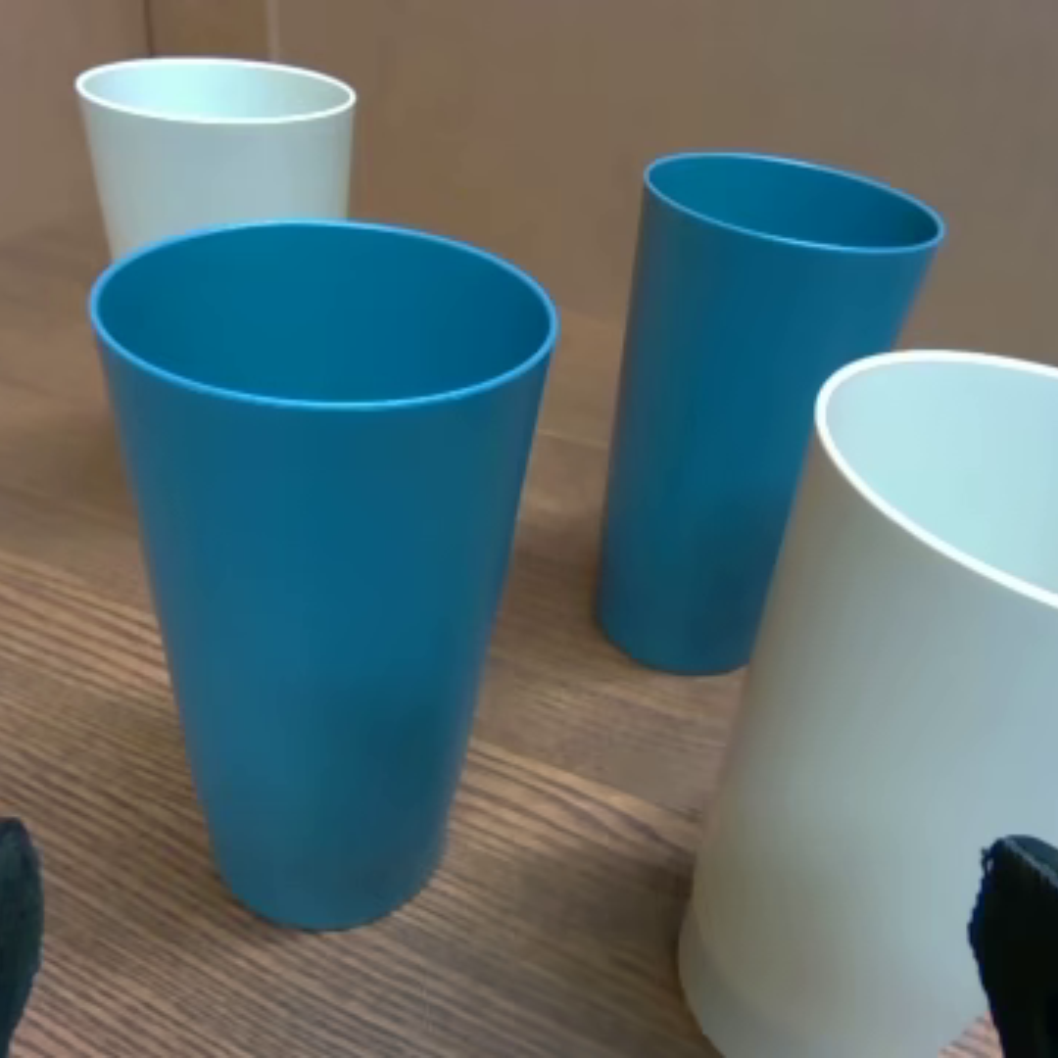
* **width (the blue cup @ x=327, y=348):** 7.3 cm
* **the blue cup @ x=327, y=348 camera depth:** 23.6 cm
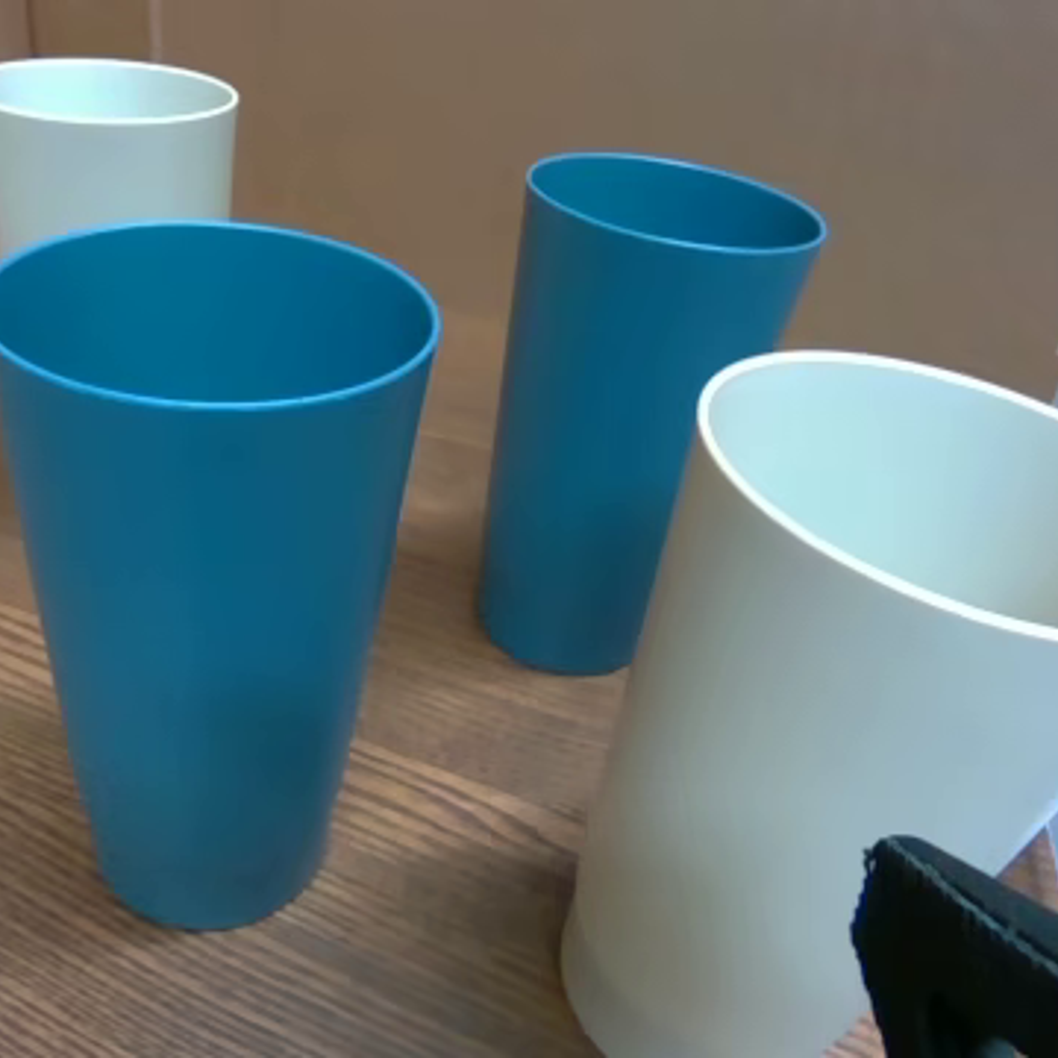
* **width (the light blue cup @ x=210, y=351):** 7.4 cm
* **the light blue cup @ x=210, y=351 camera depth:** 23.7 cm
